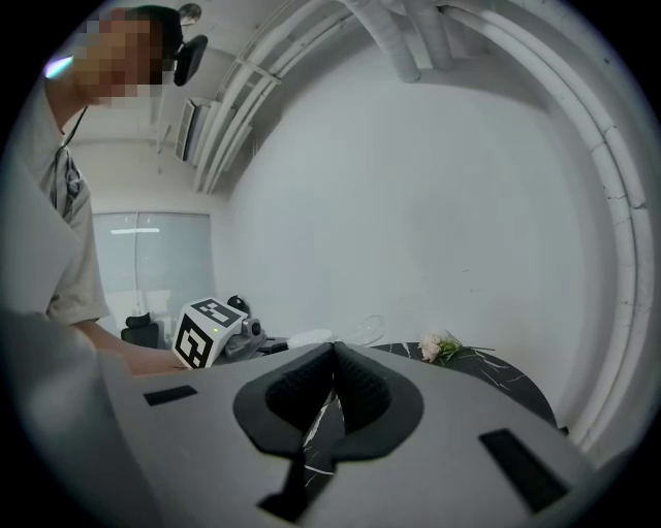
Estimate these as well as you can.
**Which of the spot at pixel [278, 221] and the spot at pixel [196, 207] is the camera farther from?**
spot at pixel [196, 207]

**The spot at pixel [233, 266] vs the spot at pixel [265, 144], which is nearer the lens?**
spot at pixel [265, 144]

**Compute the depth of the spot at pixel [381, 257] in camera coordinates. Report lengths in m. No need to be exact.**
0.7

